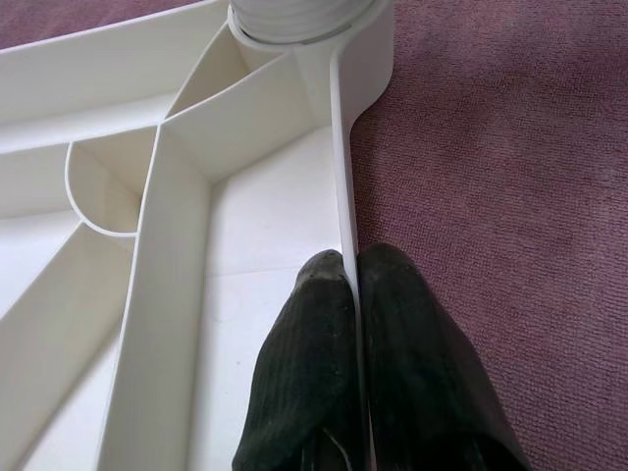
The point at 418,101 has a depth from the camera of 16.4 cm.
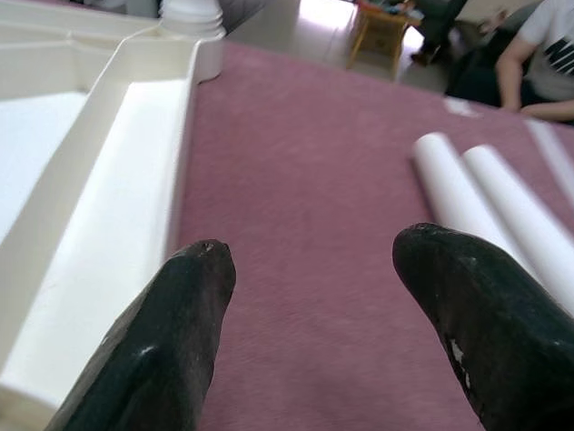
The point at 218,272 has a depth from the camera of 9.0 cm.
